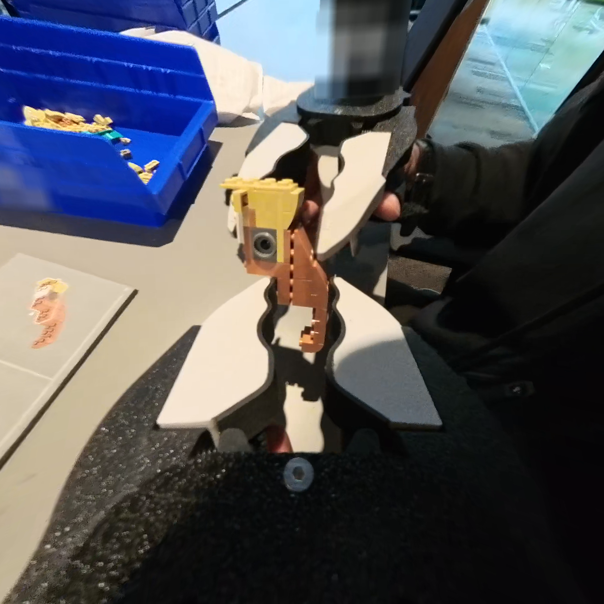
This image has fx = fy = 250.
Prompt: The spot at pixel (476, 400) or the spot at pixel (585, 345): which one is nearer the camera?
Response: The spot at pixel (476, 400).

Prompt: please estimate depth for the spot at pixel (445, 2)
Response: 57.9 centimeters.

Prompt: The spot at pixel (580, 56) vs the spot at pixel (308, 222), which is nearer the lens?
Response: The spot at pixel (308, 222).

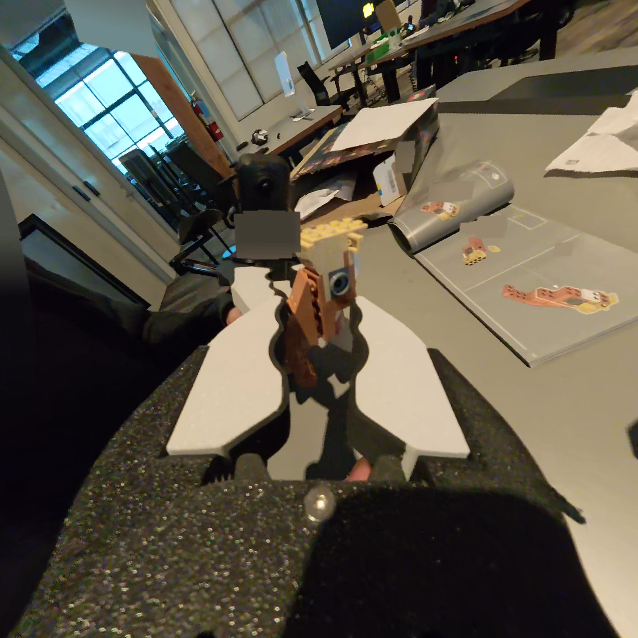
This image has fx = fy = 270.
Prompt: The spot at pixel (579, 3) or the spot at pixel (290, 349): which one is nearer the camera?
Response: The spot at pixel (290, 349).

Prompt: please estimate depth for the spot at pixel (602, 556)
Response: 13.2 centimeters.

Prompt: The spot at pixel (122, 256) vs the spot at pixel (462, 39), which is nearer the lens?
Response: The spot at pixel (462, 39).

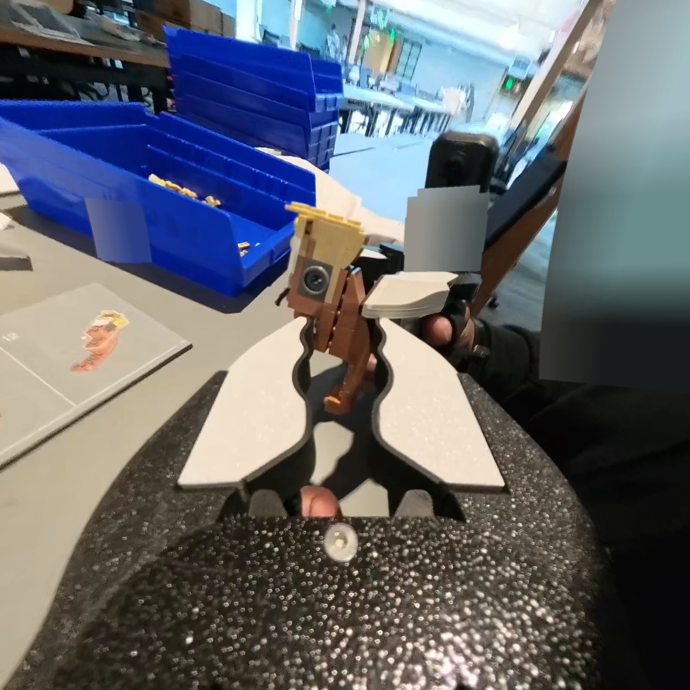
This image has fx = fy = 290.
Prompt: The spot at pixel (202, 592) or the spot at pixel (2, 19): which one is nearer the camera?
Response: The spot at pixel (202, 592).

Prompt: please estimate depth for the spot at pixel (113, 516)
Response: 5.6 centimeters.

Prompt: The spot at pixel (191, 465) vs the spot at pixel (221, 285), which is nearer the lens?
Response: The spot at pixel (191, 465).

